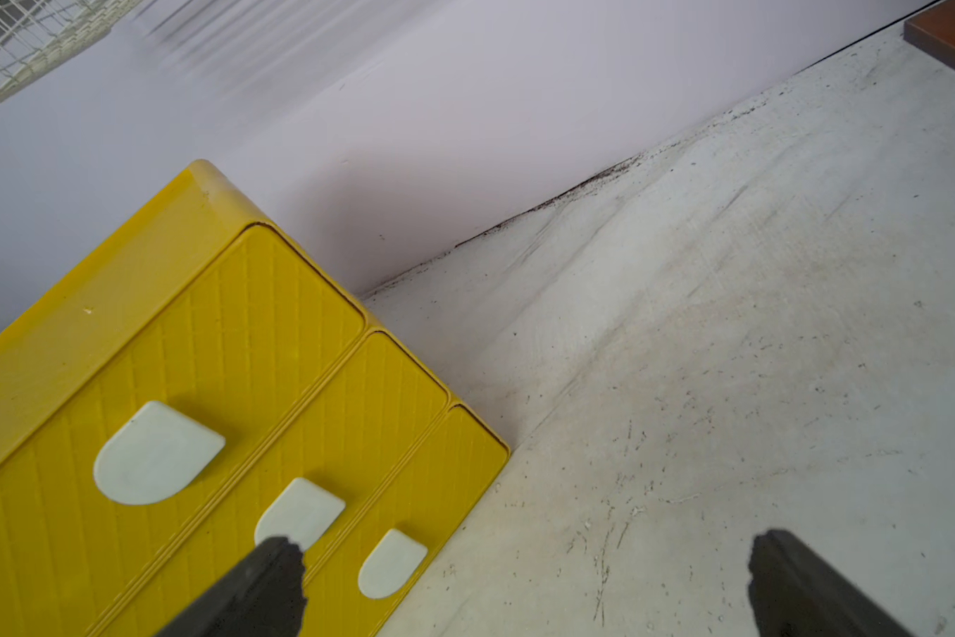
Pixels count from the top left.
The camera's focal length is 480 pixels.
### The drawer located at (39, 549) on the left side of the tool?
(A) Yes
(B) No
A

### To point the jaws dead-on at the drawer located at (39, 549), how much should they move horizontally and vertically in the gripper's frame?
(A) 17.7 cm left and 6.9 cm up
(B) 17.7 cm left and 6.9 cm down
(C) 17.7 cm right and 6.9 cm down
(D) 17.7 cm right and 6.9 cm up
B

